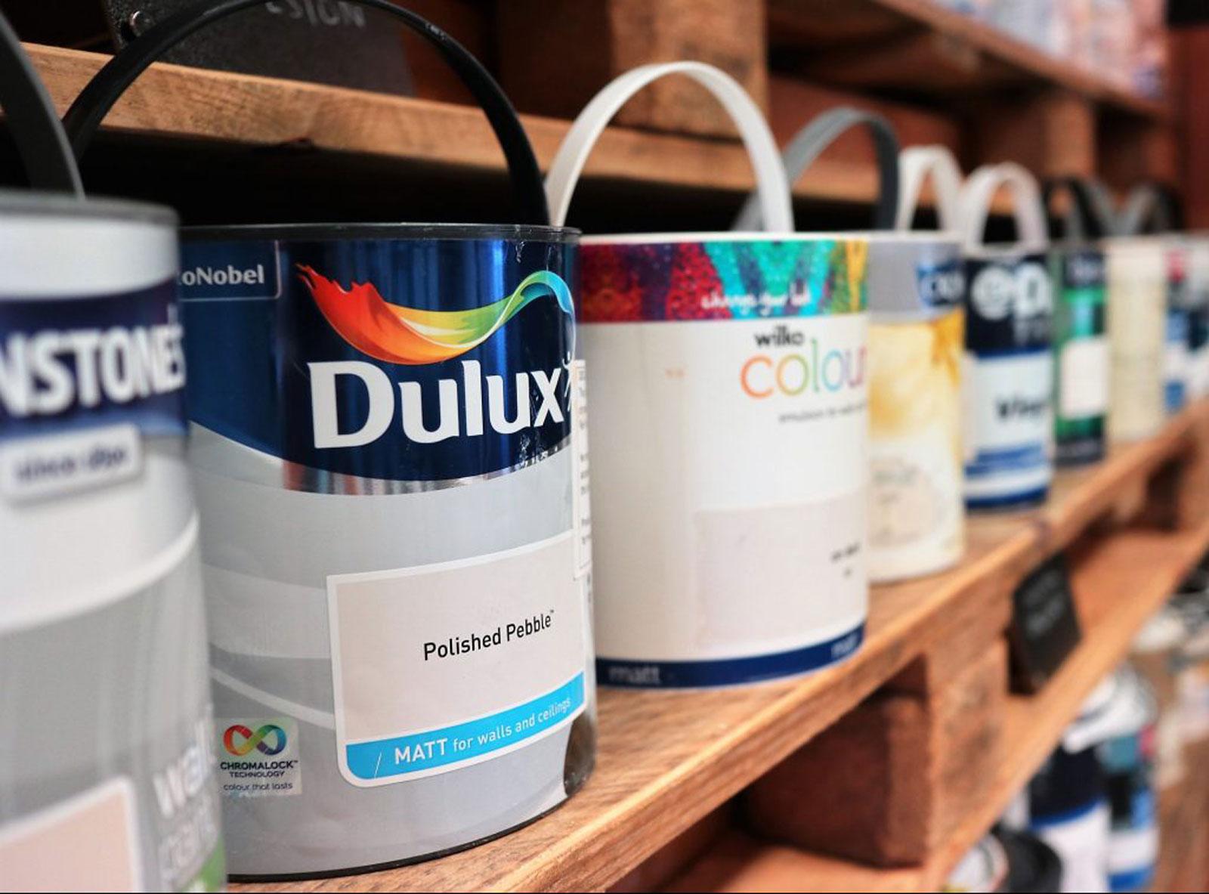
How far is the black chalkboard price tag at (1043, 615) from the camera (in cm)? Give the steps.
Edges: (1061, 554), (1015, 693)
True size ≈ 16.1 cm
Size in pixels = √((1061 − 1015)² + (693 − 554)²) = 146 px
Focal length ≈ 1180 px
Depth = focal length × true size / size in pixels = 1180 × 16.1 / 146 = 130.1 cm
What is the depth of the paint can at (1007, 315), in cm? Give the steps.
Edges: (1005, 162), (1011, 508)
True size ≈ 32.0 cm
Size in pixels = √((1011 − 1005)² + (508 − 162)²) = 346 px
Depth = focal length × true size / size in pixels = 1180 × 32.0 / 346 = 109.1 cm
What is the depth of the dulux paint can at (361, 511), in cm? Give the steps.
Edges: (374, 224), (410, 864)
True size ≈ 23.2 cm
Size in pixels = √((410 − 374)² + (864 − 224)²) = 641 px
Depth = focal length × true size / size in pixels = 1180 × 23.2 / 641 = 42.7 cm
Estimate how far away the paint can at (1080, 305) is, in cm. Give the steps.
Edges: (1073, 177), (1085, 464)
True size ≈ 32.8 cm
Size in pixels = √((1085 − 1073)² + (464 − 177)²) = 287 px
Depth = focal length × true size / size in pixels = 1180 × 32.8 / 287 = 134.9 cm
